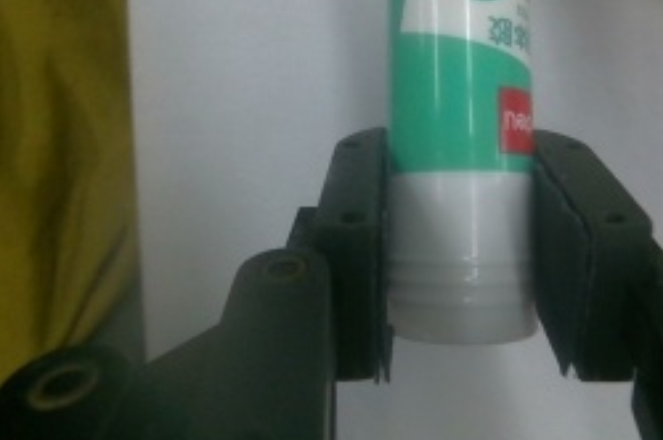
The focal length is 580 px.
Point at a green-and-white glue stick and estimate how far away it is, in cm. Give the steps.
Location: (462, 141)
Edge pixels: (391, 83), (529, 83)
Span in the image = 529 − 391 = 138 px
True span ≈ 1.9 cm
Depth = focal length × true span ÷ span in the image = 580 × 1.9 ÷ 138 = 8.0 cm
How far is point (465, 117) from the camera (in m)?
0.08
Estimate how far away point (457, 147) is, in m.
0.08
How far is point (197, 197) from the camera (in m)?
0.16
